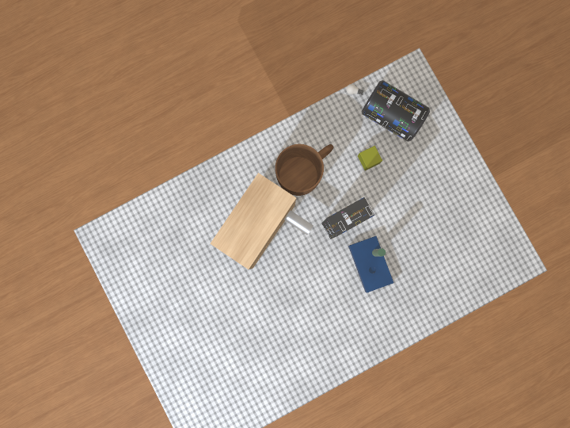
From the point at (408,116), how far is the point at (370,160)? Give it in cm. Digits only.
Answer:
11
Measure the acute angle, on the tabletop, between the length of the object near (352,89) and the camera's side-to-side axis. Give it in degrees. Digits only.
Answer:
16
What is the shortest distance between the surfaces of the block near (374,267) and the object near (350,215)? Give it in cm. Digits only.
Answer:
3
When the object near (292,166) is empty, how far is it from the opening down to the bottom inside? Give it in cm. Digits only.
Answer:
9
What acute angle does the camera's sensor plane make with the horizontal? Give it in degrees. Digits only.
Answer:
5
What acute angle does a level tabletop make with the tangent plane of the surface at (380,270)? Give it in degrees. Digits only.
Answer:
0
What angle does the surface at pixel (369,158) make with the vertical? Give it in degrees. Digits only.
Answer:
89
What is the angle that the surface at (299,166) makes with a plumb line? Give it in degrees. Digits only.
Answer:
90
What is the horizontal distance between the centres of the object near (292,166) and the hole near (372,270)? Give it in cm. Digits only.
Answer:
23
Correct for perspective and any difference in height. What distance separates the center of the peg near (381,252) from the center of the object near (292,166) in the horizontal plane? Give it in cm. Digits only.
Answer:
21
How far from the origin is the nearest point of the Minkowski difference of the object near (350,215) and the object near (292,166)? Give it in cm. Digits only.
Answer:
6
